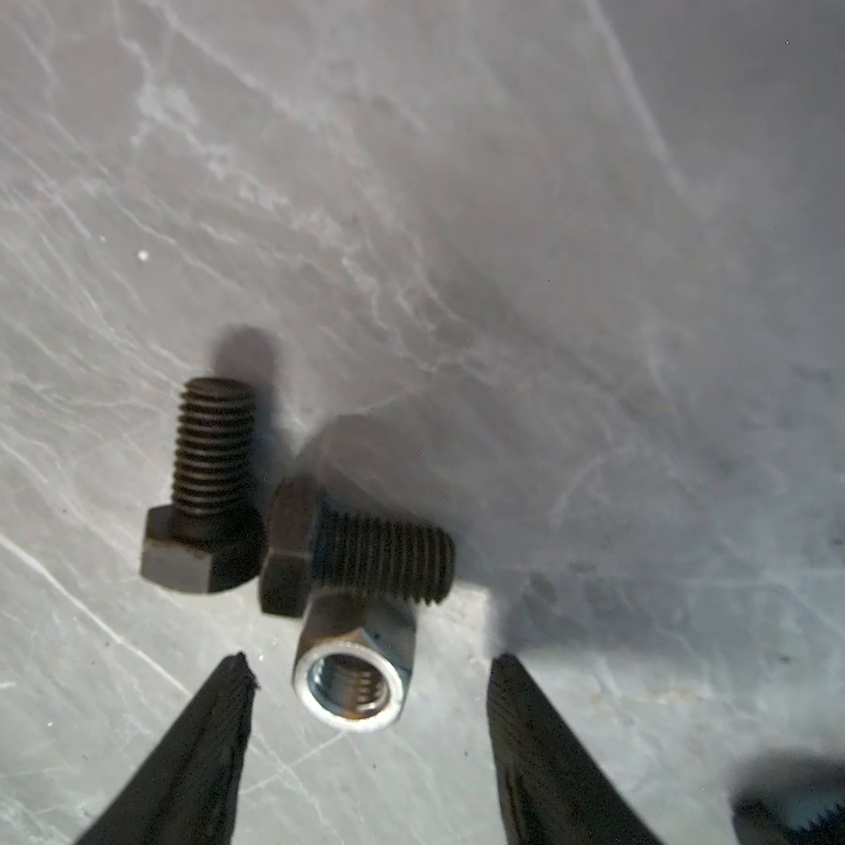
| the silver nut seen at <358, 641> separation from fingertips (centimetres) | 0.8 |
| the black screw seen at <386, 558> alignment move from the gripper axis (centimetres; use signs: + is right and up) | (0.4, 2.8) |
